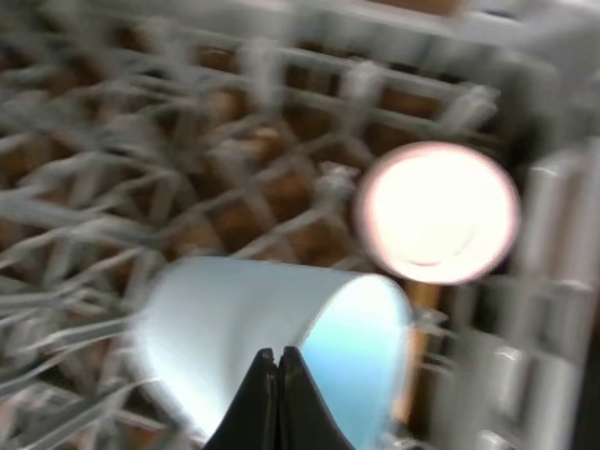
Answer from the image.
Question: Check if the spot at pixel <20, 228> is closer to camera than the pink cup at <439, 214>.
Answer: Nope

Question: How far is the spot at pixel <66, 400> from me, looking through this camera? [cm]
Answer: Looks like 24.8 cm.

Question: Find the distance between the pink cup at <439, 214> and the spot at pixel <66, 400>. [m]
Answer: The distance is about 0.248 m.

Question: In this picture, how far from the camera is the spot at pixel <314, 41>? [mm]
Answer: Somewhere near 268 mm.

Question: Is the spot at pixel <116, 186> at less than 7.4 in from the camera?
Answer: Nope

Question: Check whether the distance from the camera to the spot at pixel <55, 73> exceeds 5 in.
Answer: Yep

